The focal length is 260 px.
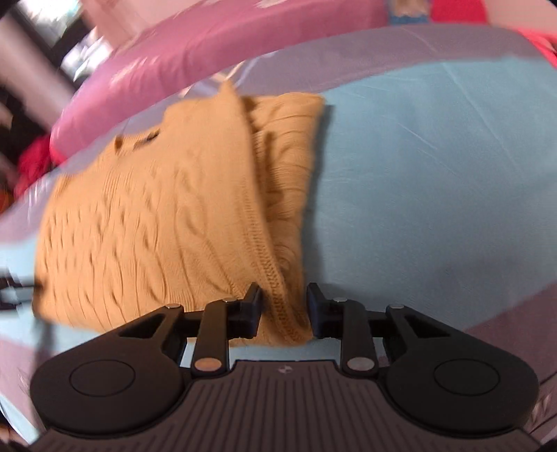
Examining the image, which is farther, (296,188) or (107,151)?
(107,151)

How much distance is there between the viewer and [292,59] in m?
0.301

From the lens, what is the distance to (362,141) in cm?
20.7

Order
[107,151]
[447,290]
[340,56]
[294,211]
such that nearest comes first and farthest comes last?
[447,290]
[294,211]
[340,56]
[107,151]

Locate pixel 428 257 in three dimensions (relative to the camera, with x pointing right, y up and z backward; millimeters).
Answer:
(94, -20, -152)

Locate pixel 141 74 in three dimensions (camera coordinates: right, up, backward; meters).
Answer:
(-0.476, 0.511, -0.659)

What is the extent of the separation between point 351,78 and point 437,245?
20.1 cm

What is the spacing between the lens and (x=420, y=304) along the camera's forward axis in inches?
5.58

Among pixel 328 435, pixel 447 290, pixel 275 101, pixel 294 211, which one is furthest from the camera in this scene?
pixel 275 101

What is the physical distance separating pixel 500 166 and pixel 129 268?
335 mm

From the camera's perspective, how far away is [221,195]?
187 mm

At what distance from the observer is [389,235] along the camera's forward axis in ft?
0.551

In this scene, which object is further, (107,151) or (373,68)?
(107,151)

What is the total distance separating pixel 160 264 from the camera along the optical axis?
0.634ft

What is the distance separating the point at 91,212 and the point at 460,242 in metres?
0.415

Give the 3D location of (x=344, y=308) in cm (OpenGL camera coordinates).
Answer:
(2.2, -3.0, -9.2)

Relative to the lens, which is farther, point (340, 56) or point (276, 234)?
point (340, 56)

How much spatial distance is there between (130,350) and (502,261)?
0.204m

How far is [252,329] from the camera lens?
9.5 cm

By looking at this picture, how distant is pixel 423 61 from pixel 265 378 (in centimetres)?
33.2

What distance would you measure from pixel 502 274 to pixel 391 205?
0.097 metres

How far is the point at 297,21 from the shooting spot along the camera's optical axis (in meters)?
0.562

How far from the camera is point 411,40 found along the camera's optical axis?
0.250 meters
